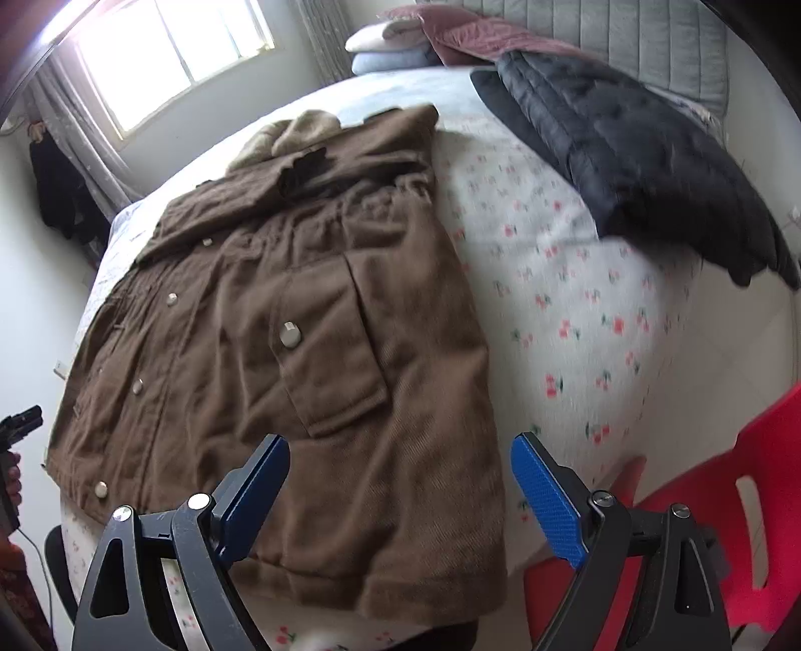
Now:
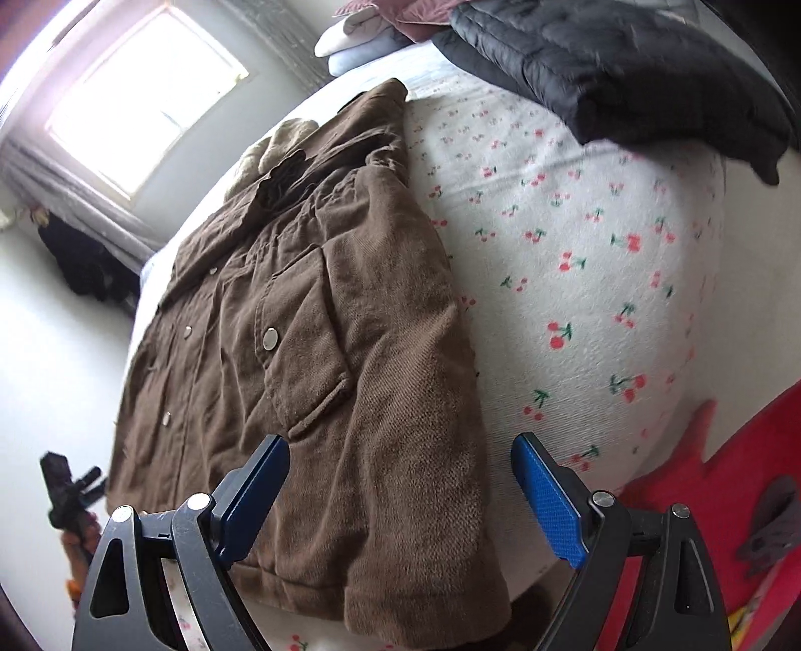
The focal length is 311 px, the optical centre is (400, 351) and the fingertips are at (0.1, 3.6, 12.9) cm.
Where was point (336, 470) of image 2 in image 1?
[367, 471]
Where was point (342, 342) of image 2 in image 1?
[378, 357]
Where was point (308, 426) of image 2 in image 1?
[335, 429]
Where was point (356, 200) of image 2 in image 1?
[390, 222]
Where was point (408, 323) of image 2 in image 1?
[440, 354]
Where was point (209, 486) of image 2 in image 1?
[196, 472]
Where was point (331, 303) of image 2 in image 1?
[364, 316]
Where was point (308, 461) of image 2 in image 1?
[333, 460]
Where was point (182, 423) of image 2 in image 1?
[159, 396]
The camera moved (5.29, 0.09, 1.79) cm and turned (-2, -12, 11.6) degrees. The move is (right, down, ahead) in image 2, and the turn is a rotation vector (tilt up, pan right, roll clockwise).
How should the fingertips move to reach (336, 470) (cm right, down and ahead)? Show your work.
In image 1: (367, 471)
Lens distortion: small
Without the rotation = (367, 471) rotated by (2, 12, -11.6) degrees = (456, 457)
Shift in x = 456 − 336 = 120 px
Pixels from centre = 456 − 400 = 56 px
Depth = (focal length × move right − pixels from centre × move ahead) ÷ shift = (311 × 5.29 − 56 × 1.79) ÷ 120 = (1645.19 − 100.24) ÷ 120 = 1544.95 ÷ 120 = 12.9 cm
Right of the camera ≈ -2.9 cm
Down from the camera ≈ 5.3 cm
From the fingertips = (right, down, depth) − fingertips = (-2.9, 5.3, 12.9) − (0.1, 3.6, 12.9) = (-3.0, 1.7, 0.0) cm
Between the fingers? maybe
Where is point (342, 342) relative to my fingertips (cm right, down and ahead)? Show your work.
In image 1: (378, 357)
Lens distortion: small
Without the rotation = (378, 357) rotated by (2, 12, -11.6) degrees = (444, 344)
Shift in x = 444 − 342 = 102 px
Pixels from centre = 444 − 400 = 44 px
Depth = (focal length × move right − pixels from centre × move ahead) ÷ shift = (311 × 5.29 − 44 × 1.79) ÷ 102 = (1645.19 − 78.76) ÷ 102 = 1566.43 ÷ 102 = 15.4 cm
Right of the camera = (x − centre x) × depth ÷ focal length = (342 − 400) × 15.4 ÷ 311 = -2.9 cm
Down from the camera = (y − centre y) × depth ÷ focal length = (342 − 351) × 15.4 ÷ 311 = -0.4 cm
From the fingertips = (right, down, depth) − fingertips = (-2.9, -0.4, 15.4) − (0.1, 3.6, 12.9) = (-3.0, -4.0, 2.5) cm
Between the fingers? no
